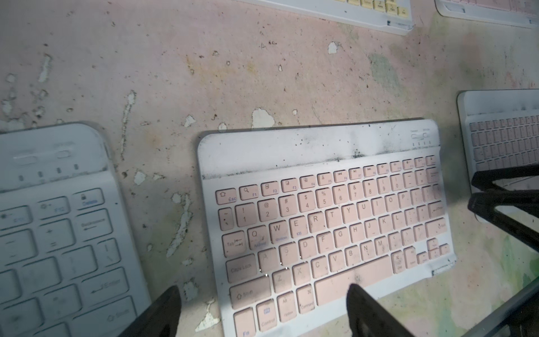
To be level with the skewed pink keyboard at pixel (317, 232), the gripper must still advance 2.3 inches.
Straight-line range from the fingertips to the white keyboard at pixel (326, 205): 3.4 inches.
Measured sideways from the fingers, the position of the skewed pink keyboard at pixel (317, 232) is 1.7 inches right.
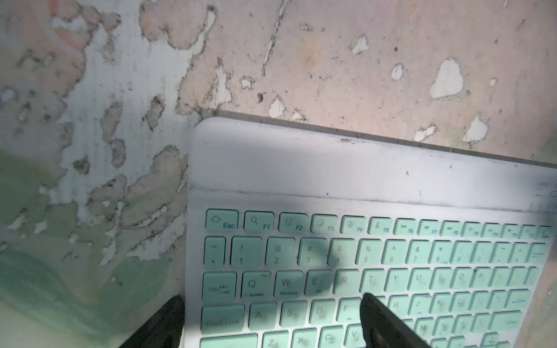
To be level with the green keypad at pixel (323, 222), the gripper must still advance 0.7 inches.
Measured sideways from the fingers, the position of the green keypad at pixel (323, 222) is 1.0 inches right.
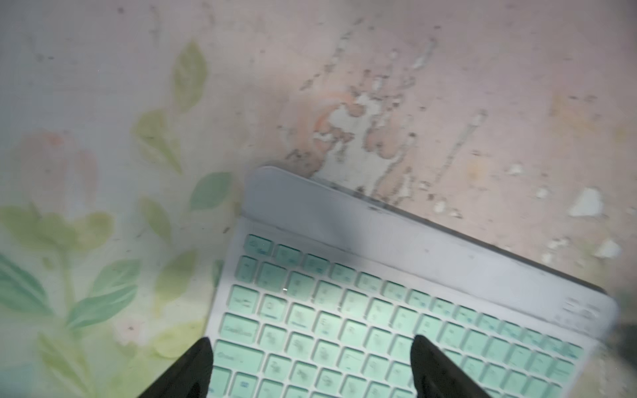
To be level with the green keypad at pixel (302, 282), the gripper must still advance 1.5 inches.
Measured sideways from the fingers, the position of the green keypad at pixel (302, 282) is 0.3 inches left.
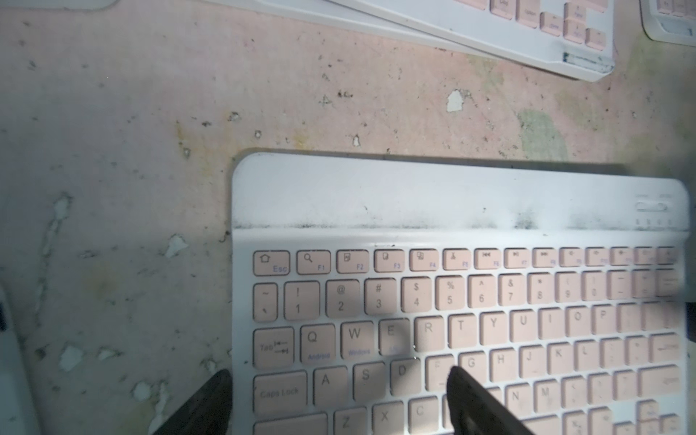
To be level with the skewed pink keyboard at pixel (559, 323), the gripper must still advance 0.9 inches.
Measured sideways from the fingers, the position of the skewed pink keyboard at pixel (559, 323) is 4.2 inches right.
